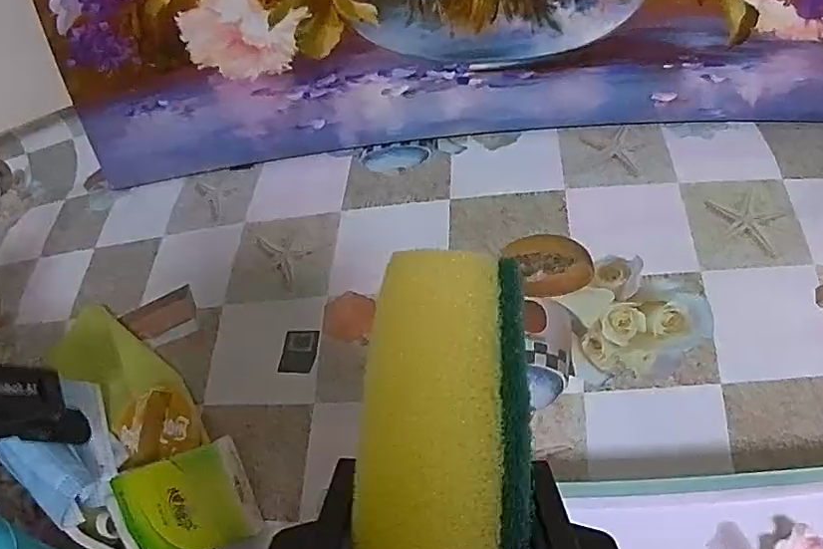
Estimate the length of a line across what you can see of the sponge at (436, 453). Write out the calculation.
True size ≈ 2.9 cm
Opposite edges: (358, 453), (530, 453)
Size in pixels = 530 - 358 = 172 px
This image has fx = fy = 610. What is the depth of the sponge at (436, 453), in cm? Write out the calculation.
Depth = focal length * true size / size in pixels = 610 * 2.9 / 172 = 10.3 cm
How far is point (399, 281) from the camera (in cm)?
12.2
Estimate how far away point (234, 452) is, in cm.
27.4
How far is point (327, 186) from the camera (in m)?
0.378
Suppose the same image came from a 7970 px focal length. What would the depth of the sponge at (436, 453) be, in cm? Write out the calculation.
Depth = focal length * true size / size in pixels = 7970 * 2.9 / 172 = 134.4 cm
